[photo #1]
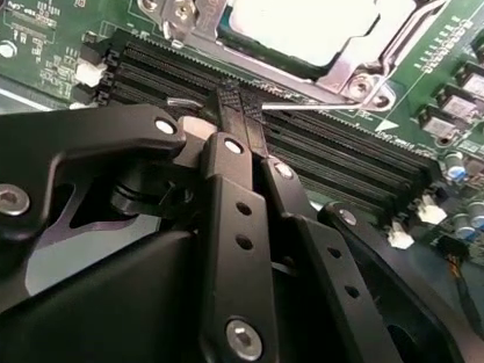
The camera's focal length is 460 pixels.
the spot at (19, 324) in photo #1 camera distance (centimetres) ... 5.7
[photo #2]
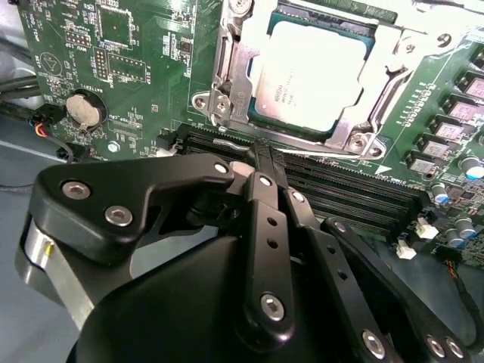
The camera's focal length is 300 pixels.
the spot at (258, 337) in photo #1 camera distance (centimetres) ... 6.7
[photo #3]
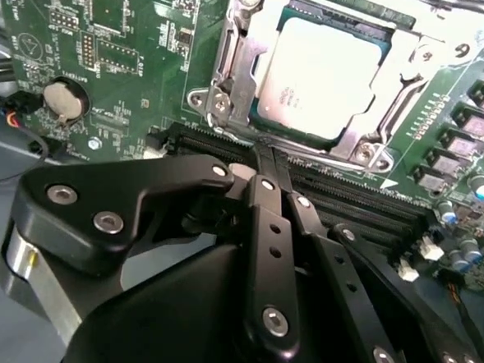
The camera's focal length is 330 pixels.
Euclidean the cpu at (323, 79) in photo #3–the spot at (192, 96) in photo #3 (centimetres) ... 6.1
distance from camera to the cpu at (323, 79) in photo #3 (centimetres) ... 13.0
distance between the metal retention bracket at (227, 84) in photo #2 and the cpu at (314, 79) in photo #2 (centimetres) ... 4.0
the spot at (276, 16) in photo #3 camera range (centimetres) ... 12.1
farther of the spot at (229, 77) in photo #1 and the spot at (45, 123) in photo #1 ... spot at (229, 77) in photo #1
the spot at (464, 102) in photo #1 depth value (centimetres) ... 16.8
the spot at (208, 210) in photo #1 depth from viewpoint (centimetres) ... 8.9
